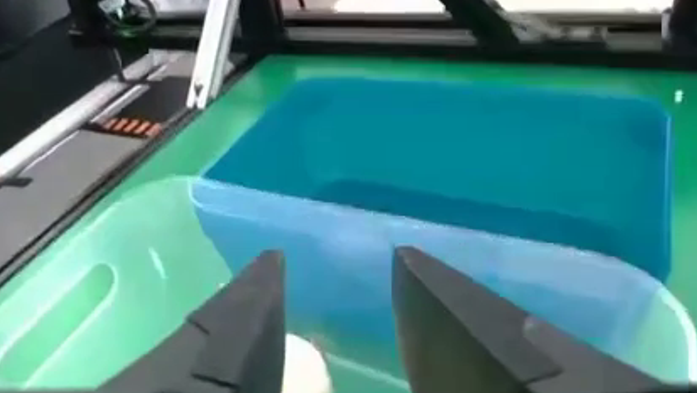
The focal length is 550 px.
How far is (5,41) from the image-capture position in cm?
211.3

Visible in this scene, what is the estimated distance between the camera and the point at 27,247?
34.0cm

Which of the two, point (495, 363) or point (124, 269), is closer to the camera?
point (495, 363)

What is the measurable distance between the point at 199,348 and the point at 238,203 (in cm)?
17.4

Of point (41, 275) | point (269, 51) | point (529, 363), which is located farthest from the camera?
point (269, 51)

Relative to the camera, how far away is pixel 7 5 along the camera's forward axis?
6.848ft

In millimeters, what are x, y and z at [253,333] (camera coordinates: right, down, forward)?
(-12, 17, 68)

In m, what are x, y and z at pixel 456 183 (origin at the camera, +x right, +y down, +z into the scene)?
(0.061, -0.008, 0.330)

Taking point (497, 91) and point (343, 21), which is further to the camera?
point (343, 21)

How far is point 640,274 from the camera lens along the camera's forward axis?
0.171 meters

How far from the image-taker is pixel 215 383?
0.056 meters

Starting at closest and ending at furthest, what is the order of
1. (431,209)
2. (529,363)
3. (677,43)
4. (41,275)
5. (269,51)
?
1. (529,363)
2. (41,275)
3. (431,209)
4. (677,43)
5. (269,51)

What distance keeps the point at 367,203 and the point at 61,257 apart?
0.611ft

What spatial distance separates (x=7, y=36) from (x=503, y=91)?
2.434m

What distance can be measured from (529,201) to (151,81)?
2.663 m

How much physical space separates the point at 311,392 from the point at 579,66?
0.352 meters

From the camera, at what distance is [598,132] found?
28.3 centimetres

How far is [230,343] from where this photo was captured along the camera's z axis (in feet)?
0.216

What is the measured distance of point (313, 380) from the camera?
210 millimetres

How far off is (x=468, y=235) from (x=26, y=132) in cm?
255.7

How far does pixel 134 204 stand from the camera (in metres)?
0.225

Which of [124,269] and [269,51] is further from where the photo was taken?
[269,51]

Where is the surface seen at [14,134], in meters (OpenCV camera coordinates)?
(-1.450, -0.270, 2.213)
